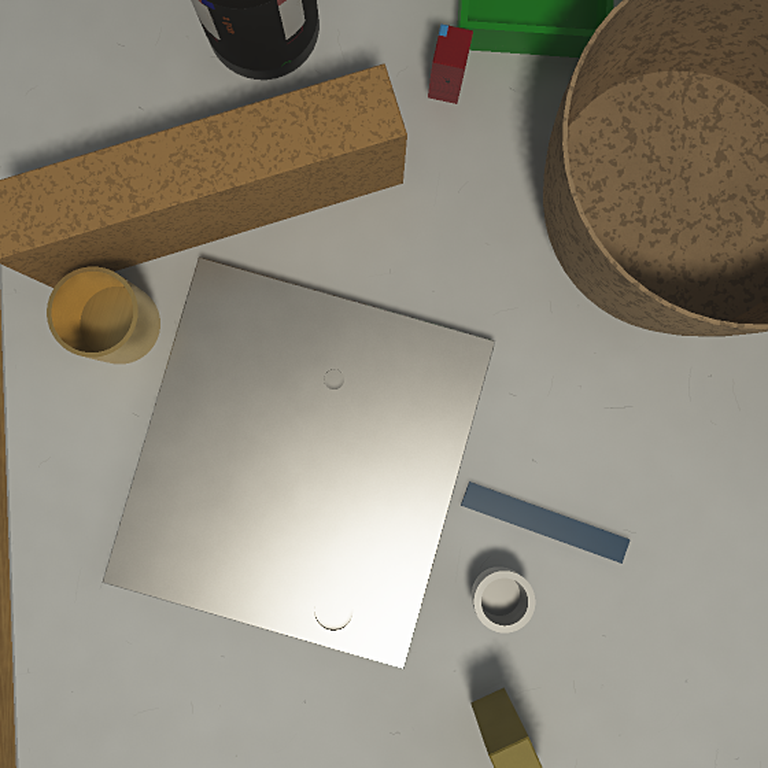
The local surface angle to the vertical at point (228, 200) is 0 deg.
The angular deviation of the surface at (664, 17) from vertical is 4 deg.
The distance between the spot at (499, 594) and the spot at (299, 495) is 4.7 in.
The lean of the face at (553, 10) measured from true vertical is 90 deg.
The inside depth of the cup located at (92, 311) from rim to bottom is 1.9 in.
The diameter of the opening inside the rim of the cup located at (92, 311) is 1.6 in.
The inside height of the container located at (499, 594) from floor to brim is 0.9 in.
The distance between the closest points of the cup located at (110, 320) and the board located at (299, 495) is 0.4 in.
